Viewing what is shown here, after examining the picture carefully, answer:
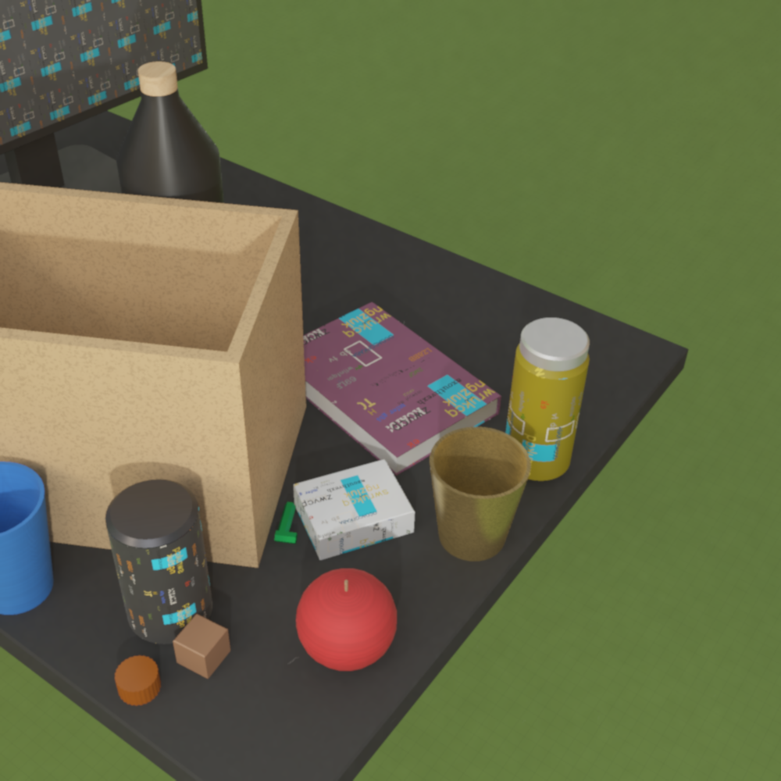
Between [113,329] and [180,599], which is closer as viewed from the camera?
[180,599]

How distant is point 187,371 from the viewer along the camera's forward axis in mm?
748

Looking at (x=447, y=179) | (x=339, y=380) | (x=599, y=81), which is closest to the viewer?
(x=339, y=380)

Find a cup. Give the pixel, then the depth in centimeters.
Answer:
(479, 475), 90.7 centimeters

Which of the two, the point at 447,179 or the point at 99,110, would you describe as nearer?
the point at 99,110

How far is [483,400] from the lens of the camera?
1008mm

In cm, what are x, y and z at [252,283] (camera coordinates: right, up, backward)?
(-12.0, 9.3, -92.8)

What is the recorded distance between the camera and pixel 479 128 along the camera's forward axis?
301.1 cm

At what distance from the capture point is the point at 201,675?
31.62 inches

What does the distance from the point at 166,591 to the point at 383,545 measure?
0.661 ft

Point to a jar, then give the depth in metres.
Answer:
(548,394), 0.887 metres

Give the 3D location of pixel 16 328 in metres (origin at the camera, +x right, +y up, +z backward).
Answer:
(-0.351, 0.058, -1.002)

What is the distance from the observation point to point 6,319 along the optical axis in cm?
99.6

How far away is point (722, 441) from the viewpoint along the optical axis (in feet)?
6.800

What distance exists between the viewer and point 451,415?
0.991m

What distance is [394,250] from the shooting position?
1235 mm

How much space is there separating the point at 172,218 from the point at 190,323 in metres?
0.111

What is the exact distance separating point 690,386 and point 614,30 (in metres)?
1.800

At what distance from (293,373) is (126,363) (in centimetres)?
21.8
